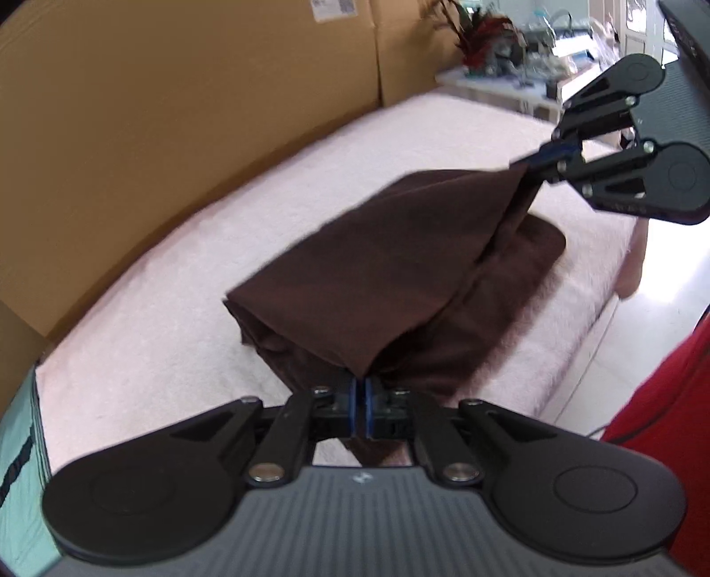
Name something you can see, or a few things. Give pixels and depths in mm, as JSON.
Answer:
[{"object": "pink towel-covered bed", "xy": [186, 284], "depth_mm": 305}]

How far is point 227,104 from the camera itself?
12.88 inches

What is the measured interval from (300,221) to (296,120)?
0.189m

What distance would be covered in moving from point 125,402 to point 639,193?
0.401 meters

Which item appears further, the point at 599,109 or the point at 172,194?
the point at 172,194

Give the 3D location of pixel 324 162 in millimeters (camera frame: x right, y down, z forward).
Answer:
(-53, -174, 395)

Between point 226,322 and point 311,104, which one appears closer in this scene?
point 226,322

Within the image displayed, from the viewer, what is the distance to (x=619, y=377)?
79.6cm

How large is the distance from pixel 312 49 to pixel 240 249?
0.289 m

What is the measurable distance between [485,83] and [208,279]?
0.573m

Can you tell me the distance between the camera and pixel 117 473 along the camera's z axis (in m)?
0.049

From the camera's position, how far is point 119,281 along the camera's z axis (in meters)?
0.337

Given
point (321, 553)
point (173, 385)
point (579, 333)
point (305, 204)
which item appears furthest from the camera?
point (305, 204)

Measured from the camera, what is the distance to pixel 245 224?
0.344 metres

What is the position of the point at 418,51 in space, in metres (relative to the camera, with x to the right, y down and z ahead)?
(0.094, -0.446, 0.469)

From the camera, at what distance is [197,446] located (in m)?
0.065

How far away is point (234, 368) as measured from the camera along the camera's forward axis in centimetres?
23.4

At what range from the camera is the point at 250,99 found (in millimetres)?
341
